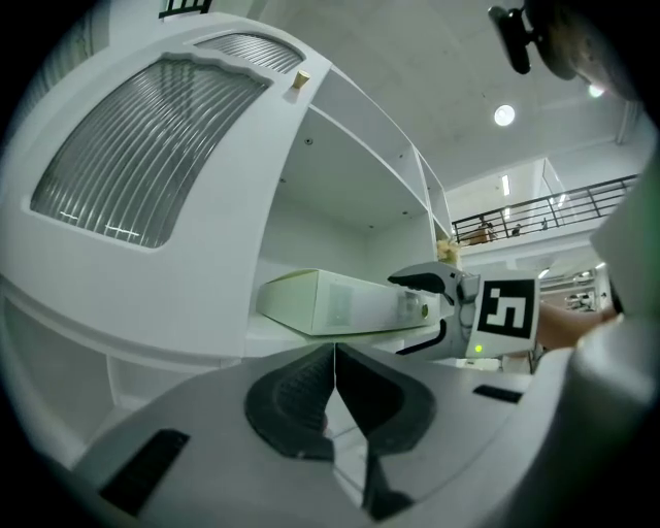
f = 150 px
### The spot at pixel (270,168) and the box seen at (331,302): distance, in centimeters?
My estimate is 13cm.

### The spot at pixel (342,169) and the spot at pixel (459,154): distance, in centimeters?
My estimate is 462cm.

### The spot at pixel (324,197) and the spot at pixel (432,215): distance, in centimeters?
My estimate is 32cm.

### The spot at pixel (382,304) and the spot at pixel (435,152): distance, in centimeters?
My estimate is 453cm.

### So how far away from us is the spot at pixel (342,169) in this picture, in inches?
12in from the camera.

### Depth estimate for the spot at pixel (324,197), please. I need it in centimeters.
Roughly 39cm.

